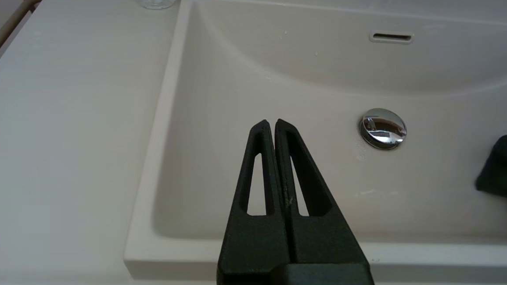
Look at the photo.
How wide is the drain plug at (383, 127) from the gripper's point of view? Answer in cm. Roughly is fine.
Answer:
7 centimetres
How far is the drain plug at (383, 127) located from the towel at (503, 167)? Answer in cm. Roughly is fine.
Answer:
16 centimetres
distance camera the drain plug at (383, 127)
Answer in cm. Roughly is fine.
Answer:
43 centimetres
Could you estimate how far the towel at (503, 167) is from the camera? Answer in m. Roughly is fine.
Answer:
0.39 metres
